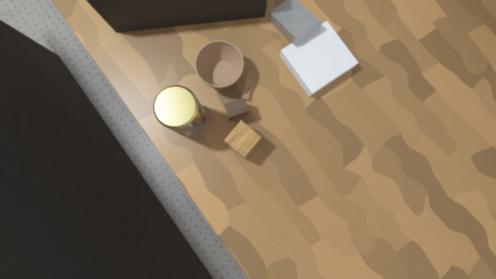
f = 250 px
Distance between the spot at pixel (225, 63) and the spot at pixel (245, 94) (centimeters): 8
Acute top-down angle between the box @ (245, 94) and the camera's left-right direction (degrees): 79
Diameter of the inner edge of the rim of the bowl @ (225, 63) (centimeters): 9
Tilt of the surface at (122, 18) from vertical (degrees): 0
